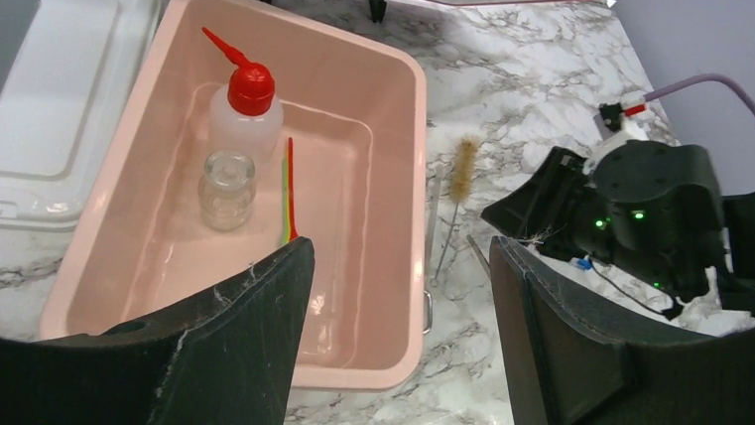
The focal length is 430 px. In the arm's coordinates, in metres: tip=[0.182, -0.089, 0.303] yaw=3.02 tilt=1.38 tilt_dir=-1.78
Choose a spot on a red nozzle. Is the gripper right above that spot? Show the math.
Red nozzle: pixel (249, 87)
Where the gripper would land: (276, 353)
Offset right in the picture ~ -0.066 m
Offset up in the picture ~ 0.166 m
Picture right, in the arm's axes = (cos(yaw), sin(yaw)) = (cos(3.02), sin(3.02)) = (-0.993, 0.121)
Picture up, in the arm's axes = (-sin(yaw), cos(yaw)) = (-0.121, -0.993)
Move = offset right * picture right + offset up * picture up = -0.066 * (-0.993, 0.121) + 0.166 * (-0.121, -0.993) = (0.045, -0.173) m
Goal = tip + move = (0.182, -0.089) + (0.045, -0.173) = (0.227, -0.262) m
Distance to move = sqrt(0.045**2 + (-0.173)**2) = 0.179 m
Lined up (within 0.02 m)? 0.179 >= 0.02, so no
